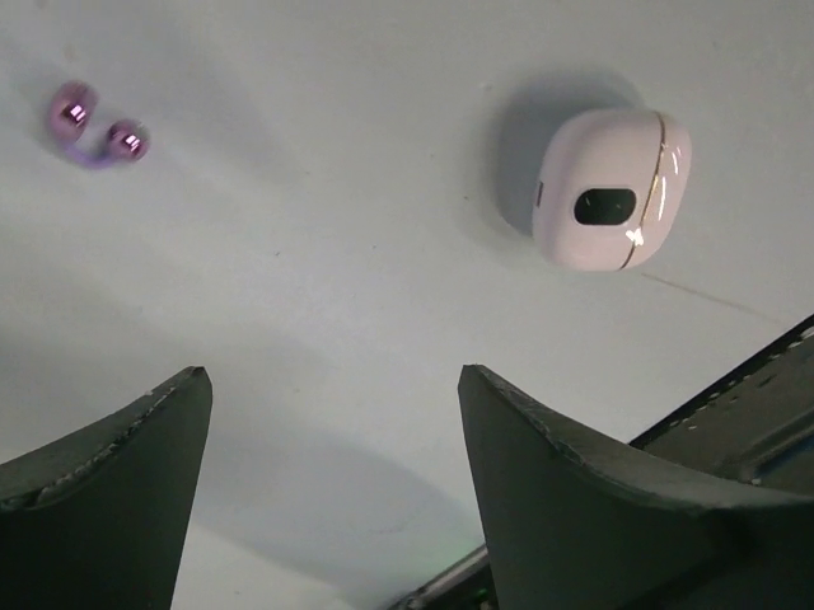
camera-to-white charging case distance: 164 millimetres
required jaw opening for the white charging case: 44 millimetres
